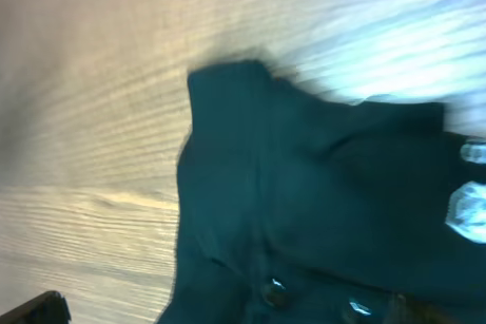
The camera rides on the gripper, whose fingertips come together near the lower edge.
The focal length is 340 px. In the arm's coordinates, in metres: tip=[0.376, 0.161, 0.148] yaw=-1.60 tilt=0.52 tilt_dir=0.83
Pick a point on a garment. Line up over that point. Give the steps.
Garment: at (318, 180)
Where the gripper would land: (291, 242)
Error right in the picture ≈ 0.013 m
Error up in the picture ≈ 0.031 m
Picture right, in the arm's axes = (cos(yaw), sin(yaw)) = (cos(-1.60), sin(-1.60)) = (-0.029, -1.000)
Picture up, in the arm's axes = (-sin(yaw), cos(yaw)) = (1.000, -0.029)
Move = error right × picture right + error up × picture up = 0.013 × (-0.029, -1.000) + 0.031 × (1.000, -0.029) = (0.031, -0.014) m
New position = tip + move = (0.376, 0.161) + (0.031, -0.014) = (0.407, 0.147) m
Distance to move = √(0.031² + (-0.014)²) = 0.034 m
Already lined up (within 0.02 m)? 0.034 ≥ 0.02, so no
